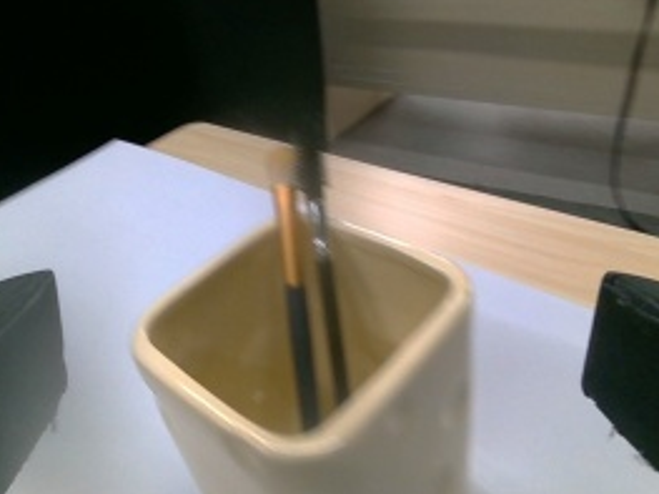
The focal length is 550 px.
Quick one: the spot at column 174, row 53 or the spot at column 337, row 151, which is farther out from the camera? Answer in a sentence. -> For the spot at column 337, row 151 versus the spot at column 174, row 53, the deeper object is the spot at column 337, row 151.
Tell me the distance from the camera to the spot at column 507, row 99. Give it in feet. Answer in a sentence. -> The depth at the spot at column 507, row 99 is 4.7ft.
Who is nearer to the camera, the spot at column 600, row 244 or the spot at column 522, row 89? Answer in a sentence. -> Of the spot at column 600, row 244 and the spot at column 522, row 89, the camera is closer to the spot at column 600, row 244.
